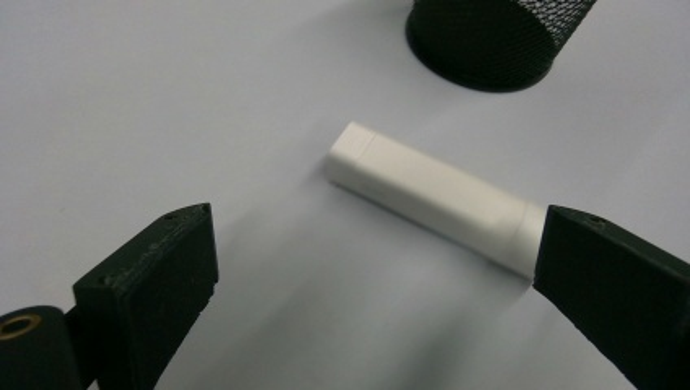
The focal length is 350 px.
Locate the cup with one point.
(x=492, y=38)
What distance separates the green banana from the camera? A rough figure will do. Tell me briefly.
I can't answer that: there isn't a green banana in the photo.
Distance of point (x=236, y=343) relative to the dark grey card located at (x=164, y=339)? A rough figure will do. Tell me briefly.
No dark grey card in view, so I can't say.
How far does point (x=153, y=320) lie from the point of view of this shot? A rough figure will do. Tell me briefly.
I'd say 63 millimeters.
